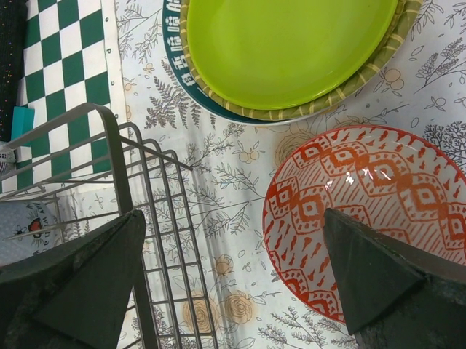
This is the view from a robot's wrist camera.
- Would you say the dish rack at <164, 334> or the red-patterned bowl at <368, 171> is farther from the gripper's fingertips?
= dish rack
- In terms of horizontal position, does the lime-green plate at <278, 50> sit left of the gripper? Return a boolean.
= False
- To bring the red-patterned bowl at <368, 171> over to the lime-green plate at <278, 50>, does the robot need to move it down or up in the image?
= up
